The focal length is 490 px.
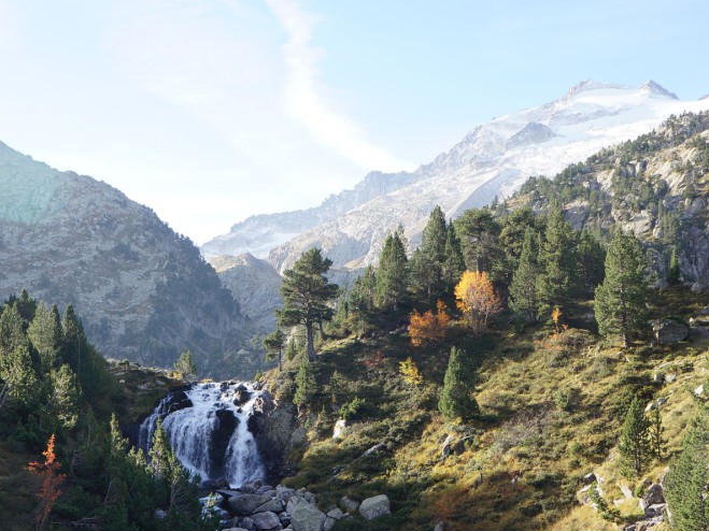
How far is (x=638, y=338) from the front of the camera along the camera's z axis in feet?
205

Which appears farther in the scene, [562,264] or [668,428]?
[562,264]

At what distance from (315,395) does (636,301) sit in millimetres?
45335

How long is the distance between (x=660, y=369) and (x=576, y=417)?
10.4m

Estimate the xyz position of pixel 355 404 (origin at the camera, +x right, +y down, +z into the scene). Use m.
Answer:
(0.11, 19.96, 69.85)

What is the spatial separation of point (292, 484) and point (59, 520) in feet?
107

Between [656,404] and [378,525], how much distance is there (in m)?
29.5

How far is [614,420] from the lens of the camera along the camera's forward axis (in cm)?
5014

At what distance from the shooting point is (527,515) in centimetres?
4392

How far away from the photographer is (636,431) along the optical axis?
39.7 metres

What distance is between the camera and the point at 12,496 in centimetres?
3208

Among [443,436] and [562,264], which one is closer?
[443,436]

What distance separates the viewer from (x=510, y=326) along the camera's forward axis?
79.7 meters

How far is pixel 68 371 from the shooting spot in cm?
5917

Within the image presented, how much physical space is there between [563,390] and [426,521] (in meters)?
21.9

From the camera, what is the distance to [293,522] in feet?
168

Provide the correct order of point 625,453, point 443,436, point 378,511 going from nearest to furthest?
point 625,453, point 378,511, point 443,436

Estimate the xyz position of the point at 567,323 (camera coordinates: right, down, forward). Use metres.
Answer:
(30.82, 8.48, 72.69)

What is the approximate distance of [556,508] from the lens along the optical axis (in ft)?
142

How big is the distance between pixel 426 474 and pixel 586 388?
20.7m

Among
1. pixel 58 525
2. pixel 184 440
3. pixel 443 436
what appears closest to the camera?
pixel 58 525

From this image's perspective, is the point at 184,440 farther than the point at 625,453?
Yes

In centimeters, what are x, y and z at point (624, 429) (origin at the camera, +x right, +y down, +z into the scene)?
(2180, 1334, 4041)
